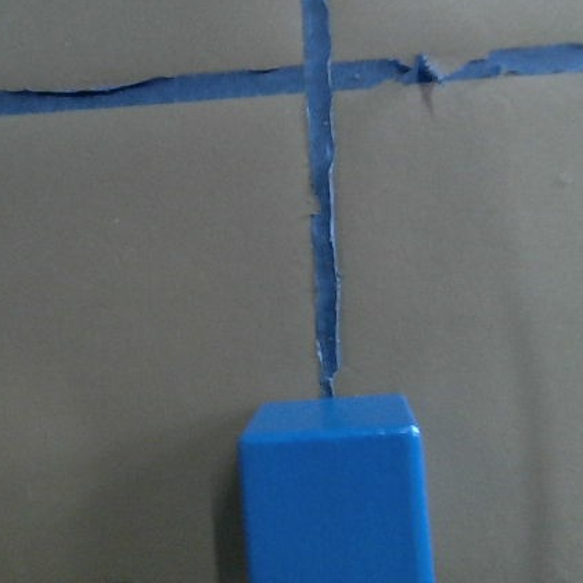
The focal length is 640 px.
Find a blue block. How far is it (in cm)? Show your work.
Pixel: (335, 513)
Endpoints: (244, 500), (424, 487)
Apparent span = √((424 − 244)² + (500 − 487)²) = 180 px
Actual span ≈ 5.4 cm
Distance = focal length × actual span / apparent span = 640 × 5.4 / 180 = 19.2 cm
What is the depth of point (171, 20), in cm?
25.7
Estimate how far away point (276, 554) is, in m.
0.192
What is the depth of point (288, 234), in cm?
24.8
